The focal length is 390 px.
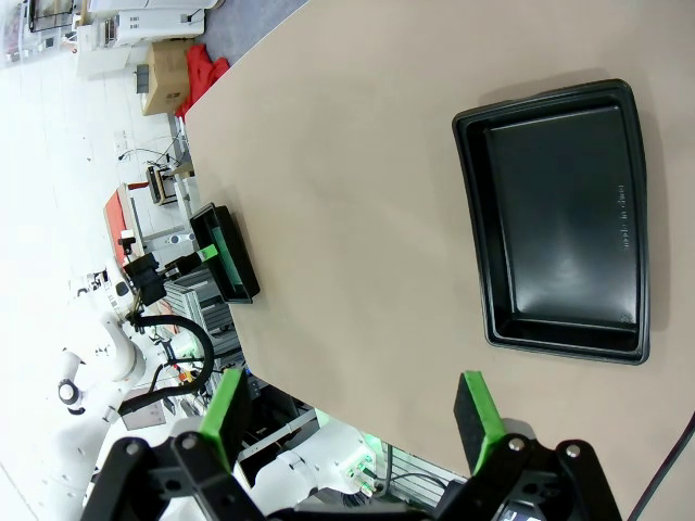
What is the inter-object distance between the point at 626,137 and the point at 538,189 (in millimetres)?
83

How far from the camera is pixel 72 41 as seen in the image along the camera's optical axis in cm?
220.0

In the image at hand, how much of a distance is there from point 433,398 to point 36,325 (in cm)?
322.2

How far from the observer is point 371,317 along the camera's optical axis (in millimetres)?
469

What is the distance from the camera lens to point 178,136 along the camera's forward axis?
9.882 feet

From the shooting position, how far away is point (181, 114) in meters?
2.796

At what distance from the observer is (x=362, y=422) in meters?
0.559

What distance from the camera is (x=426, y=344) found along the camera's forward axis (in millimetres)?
412

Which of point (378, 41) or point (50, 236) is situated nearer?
point (378, 41)

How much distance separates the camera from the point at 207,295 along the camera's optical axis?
1.750 metres

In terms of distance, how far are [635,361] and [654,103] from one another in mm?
177

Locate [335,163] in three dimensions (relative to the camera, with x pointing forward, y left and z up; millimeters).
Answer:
(433, 14, 123)

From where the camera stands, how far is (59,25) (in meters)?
2.108

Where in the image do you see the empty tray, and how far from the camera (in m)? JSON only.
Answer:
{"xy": [559, 217], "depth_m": 0.261}

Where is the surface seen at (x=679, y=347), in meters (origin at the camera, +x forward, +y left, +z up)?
(0.208, -0.246, -0.057)

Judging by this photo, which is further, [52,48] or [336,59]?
[52,48]

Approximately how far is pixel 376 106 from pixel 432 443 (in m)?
0.399

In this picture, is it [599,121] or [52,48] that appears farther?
[52,48]
